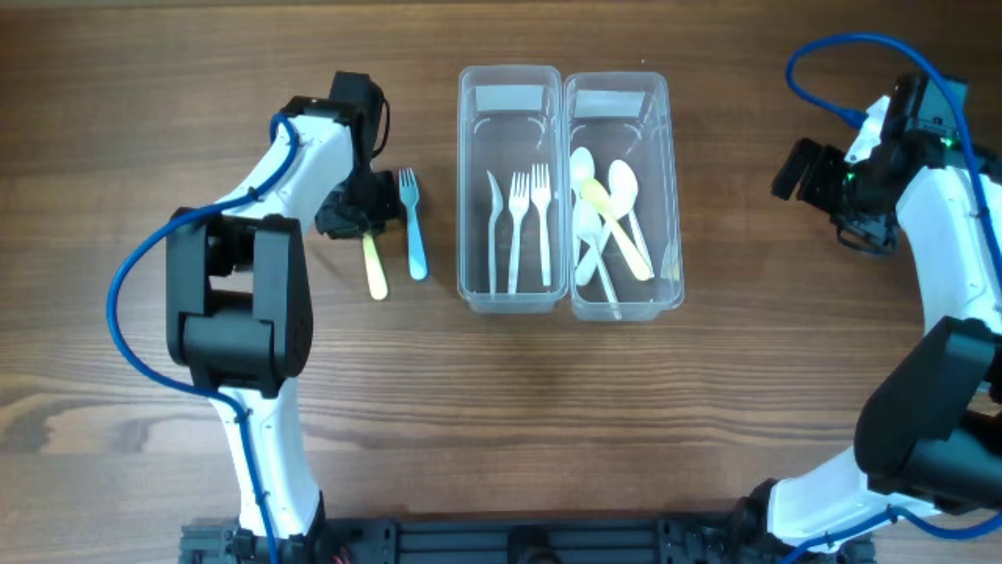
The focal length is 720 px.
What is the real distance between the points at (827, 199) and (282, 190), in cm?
55.8
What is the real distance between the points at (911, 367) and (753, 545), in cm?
30.7
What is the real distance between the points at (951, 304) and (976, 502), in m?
0.130
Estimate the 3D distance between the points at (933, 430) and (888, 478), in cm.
4.7
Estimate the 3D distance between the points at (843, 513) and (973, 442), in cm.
14.1
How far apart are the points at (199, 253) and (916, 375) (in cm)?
49.5
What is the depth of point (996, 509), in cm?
46.9
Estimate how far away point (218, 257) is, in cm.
55.6
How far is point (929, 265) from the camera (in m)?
0.533
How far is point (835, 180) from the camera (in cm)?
75.4
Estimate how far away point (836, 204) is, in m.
0.753
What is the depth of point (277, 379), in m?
0.548
